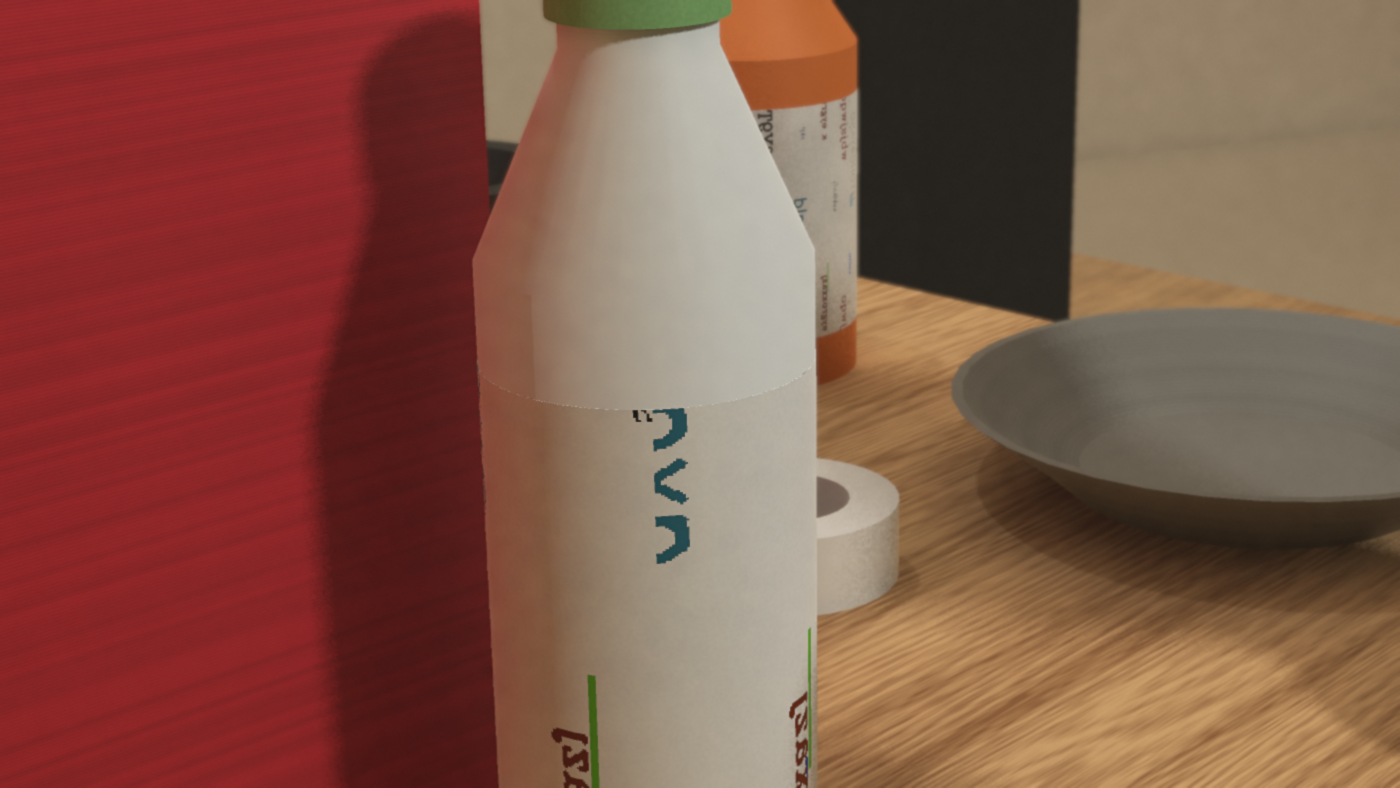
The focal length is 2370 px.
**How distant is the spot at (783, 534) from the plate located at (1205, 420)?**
298 millimetres

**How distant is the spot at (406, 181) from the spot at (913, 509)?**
235 millimetres

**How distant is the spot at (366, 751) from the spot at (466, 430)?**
61 millimetres

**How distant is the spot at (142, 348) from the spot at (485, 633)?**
96 millimetres

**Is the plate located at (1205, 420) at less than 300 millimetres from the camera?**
nope

